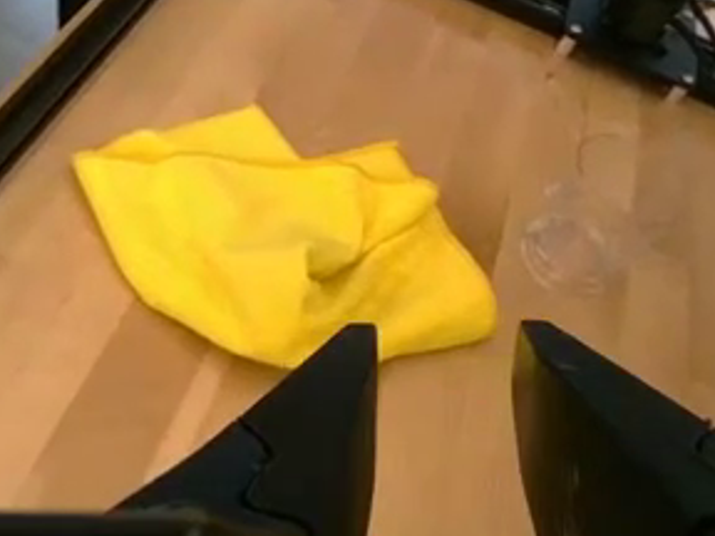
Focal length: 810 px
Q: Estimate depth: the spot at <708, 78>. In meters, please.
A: 0.698
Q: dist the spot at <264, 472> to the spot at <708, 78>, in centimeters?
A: 73.3
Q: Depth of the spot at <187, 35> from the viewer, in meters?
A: 0.567
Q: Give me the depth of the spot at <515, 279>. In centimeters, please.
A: 52.3
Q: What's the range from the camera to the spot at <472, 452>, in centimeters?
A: 44.1
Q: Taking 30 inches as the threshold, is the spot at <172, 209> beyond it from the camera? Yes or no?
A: no
